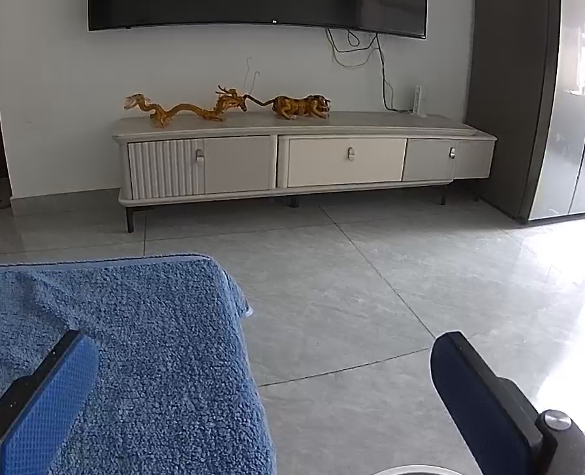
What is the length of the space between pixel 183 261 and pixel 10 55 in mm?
1562

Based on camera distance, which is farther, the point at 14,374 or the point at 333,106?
the point at 333,106

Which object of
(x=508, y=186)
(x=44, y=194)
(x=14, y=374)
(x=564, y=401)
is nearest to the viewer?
(x=14, y=374)

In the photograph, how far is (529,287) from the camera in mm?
1325

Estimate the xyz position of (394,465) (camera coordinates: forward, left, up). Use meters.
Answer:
(0.710, -0.214, -0.467)

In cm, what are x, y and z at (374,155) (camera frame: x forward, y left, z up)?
(171.5, -36.2, 35.6)

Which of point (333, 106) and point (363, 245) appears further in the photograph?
point (333, 106)

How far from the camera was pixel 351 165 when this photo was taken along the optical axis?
1.707 metres

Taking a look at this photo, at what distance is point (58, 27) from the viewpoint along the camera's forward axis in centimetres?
129.8

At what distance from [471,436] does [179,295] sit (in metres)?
0.391

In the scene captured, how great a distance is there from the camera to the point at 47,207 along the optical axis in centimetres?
163.6

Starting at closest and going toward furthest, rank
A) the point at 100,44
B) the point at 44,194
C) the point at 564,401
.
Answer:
the point at 564,401 < the point at 100,44 < the point at 44,194

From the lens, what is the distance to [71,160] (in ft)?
5.167

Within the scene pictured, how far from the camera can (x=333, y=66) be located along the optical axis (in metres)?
1.749

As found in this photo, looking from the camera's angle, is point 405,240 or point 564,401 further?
point 405,240

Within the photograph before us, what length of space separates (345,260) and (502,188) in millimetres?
1086

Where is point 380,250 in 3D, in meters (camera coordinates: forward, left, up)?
(1.527, -0.342, -0.050)

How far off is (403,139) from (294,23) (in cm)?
70.5

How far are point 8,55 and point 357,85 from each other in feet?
5.367

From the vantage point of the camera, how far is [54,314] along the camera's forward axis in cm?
37.5

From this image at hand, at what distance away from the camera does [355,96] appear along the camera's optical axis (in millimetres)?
1850

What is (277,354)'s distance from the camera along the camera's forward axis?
99.7 centimetres

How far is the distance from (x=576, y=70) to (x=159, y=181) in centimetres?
197.2
